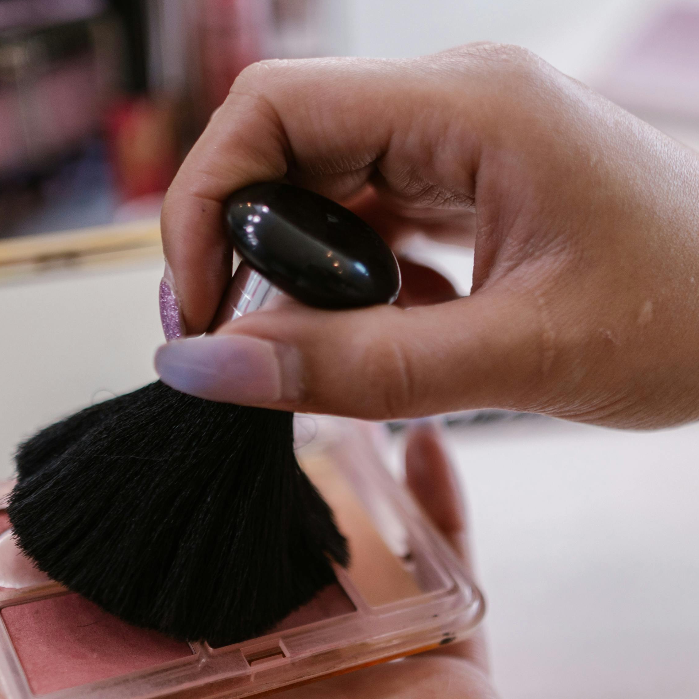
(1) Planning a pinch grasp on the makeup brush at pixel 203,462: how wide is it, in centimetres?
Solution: 4.9
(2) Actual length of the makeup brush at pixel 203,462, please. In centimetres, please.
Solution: 7.9
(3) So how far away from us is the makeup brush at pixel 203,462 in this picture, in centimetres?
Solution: 27.8
